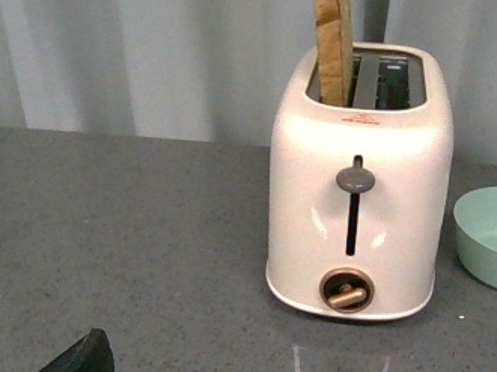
Query: Does the left side of the frame lie nearer to the white pop-up toaster than the right side does? Return JSON.
Result: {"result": "no"}
Query: To slide the white pop-up toaster toward the centre of the photo, which side of it should you push on, right or left? Return JSON.
Result: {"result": "right"}
